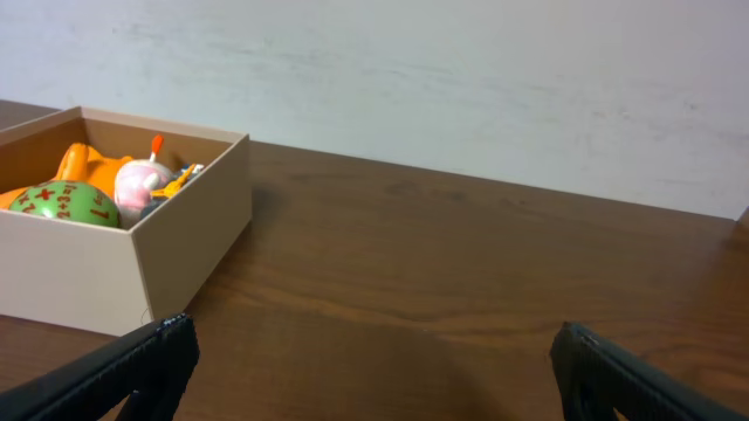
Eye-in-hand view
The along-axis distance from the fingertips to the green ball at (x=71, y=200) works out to 0.171 meters.
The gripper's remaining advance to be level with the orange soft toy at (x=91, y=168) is 0.272 meters.
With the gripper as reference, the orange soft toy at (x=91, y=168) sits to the left.
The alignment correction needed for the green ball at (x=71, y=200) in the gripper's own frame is 0.213 meters to the left and 0.034 meters down.
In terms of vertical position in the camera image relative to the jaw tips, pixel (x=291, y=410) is further down.
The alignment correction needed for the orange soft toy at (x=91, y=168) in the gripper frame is 0.271 meters to the left and 0.044 meters down.
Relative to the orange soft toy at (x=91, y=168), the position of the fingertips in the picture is lower.
